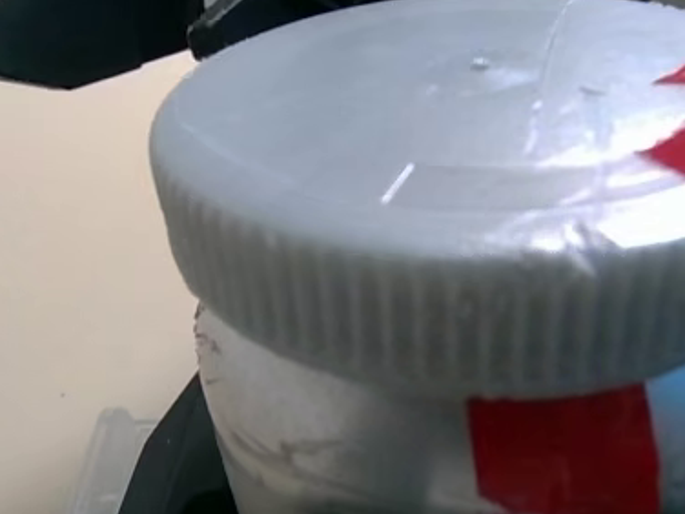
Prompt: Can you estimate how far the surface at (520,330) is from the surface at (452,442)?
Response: 0.5 inches

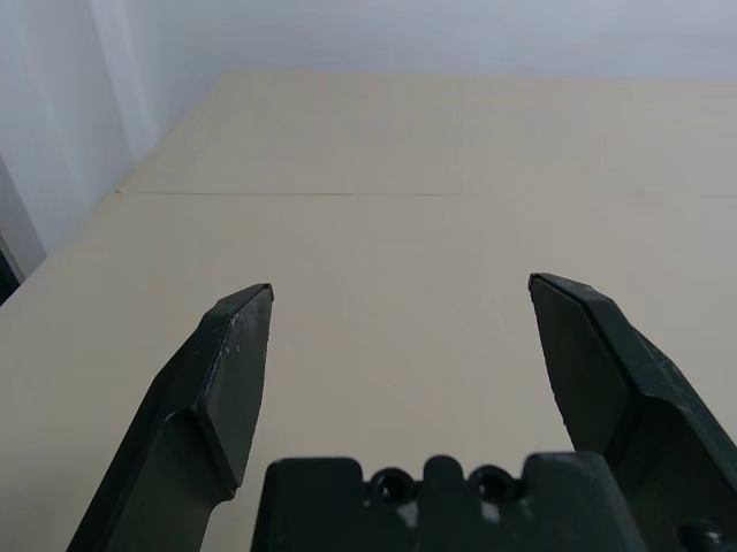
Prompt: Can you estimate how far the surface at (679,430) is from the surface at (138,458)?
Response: 3.4 inches

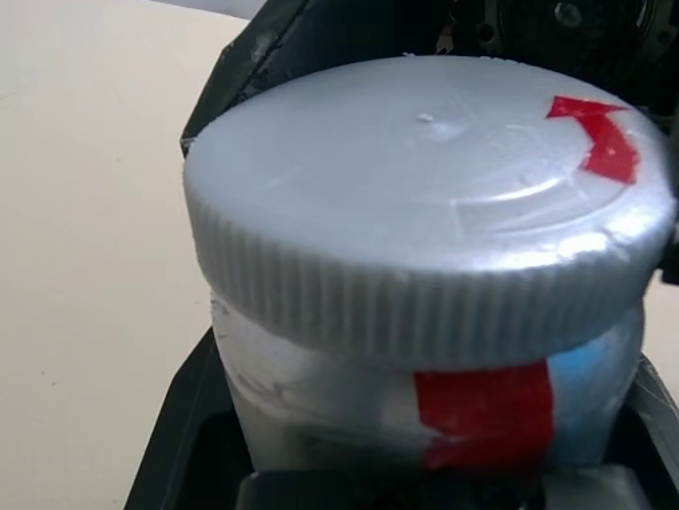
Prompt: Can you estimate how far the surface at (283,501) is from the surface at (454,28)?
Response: 4.6 inches

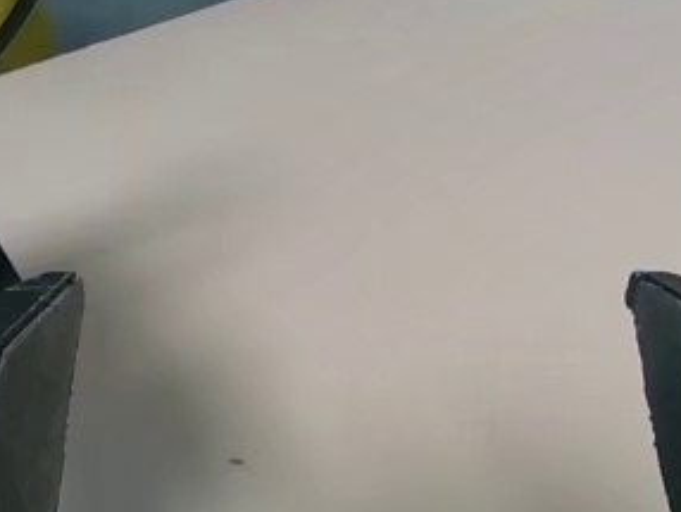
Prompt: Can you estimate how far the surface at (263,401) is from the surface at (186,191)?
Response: 7.2 inches

